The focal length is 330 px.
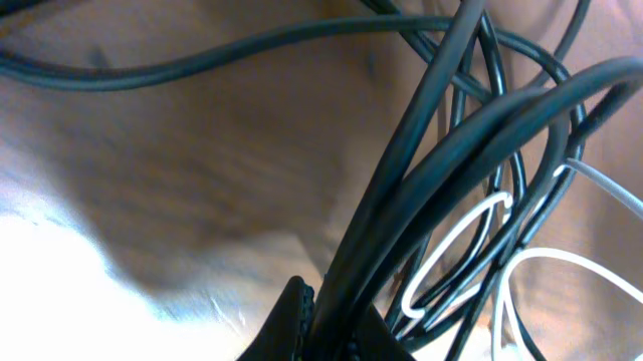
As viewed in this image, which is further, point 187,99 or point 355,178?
point 355,178

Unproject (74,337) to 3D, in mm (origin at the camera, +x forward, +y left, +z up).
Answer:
(95, 73, -46)

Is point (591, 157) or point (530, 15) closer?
point (530, 15)

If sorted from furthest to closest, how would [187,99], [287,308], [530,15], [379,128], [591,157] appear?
[591,157] > [530,15] > [379,128] > [187,99] > [287,308]

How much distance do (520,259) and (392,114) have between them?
0.12 m

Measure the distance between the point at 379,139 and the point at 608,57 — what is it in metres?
0.15

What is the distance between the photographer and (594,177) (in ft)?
0.61

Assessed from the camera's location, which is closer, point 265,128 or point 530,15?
point 265,128

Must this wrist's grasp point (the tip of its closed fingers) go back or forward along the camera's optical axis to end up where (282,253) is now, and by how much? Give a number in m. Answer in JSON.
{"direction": "forward", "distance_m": 0.022}

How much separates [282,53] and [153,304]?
0.09 metres

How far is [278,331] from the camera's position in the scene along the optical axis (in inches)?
2.51

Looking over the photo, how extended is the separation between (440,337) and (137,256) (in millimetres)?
141

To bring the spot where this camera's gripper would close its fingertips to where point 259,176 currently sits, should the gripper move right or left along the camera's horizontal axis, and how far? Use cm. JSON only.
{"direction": "left", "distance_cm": 2.0}

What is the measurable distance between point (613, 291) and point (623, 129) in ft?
0.39

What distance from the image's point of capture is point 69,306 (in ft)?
0.30

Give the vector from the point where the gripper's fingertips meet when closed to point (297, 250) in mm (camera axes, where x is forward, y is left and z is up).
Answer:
(24, 9, 8)

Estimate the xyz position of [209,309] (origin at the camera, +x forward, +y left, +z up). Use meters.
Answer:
(0.110, 0.039, -0.044)

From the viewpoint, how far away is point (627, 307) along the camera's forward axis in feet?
0.81

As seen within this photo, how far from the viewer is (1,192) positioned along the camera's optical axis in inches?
3.21

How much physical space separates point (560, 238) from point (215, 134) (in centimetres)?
19.9

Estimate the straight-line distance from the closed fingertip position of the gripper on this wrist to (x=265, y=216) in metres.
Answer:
0.03

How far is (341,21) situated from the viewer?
10.8 centimetres

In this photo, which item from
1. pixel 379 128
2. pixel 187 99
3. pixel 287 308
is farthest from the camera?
pixel 379 128

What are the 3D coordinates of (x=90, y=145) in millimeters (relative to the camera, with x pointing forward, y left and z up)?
(87, 63, 10)

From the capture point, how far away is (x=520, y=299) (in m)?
0.18

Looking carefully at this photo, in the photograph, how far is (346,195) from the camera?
123 millimetres

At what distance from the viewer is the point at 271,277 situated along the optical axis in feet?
0.39
